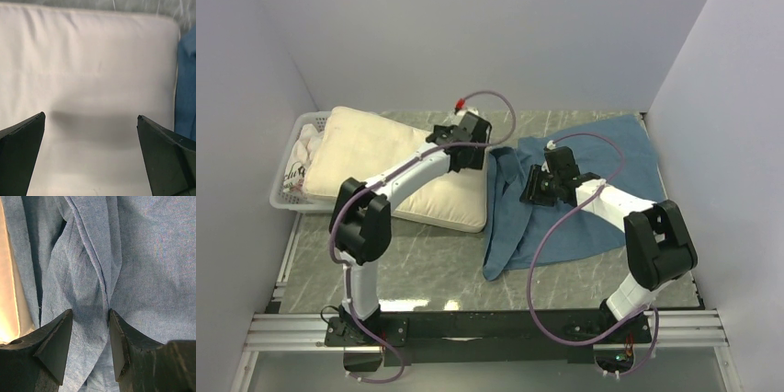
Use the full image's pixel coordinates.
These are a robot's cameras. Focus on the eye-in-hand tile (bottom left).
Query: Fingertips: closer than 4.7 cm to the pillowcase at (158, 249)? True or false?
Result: False.
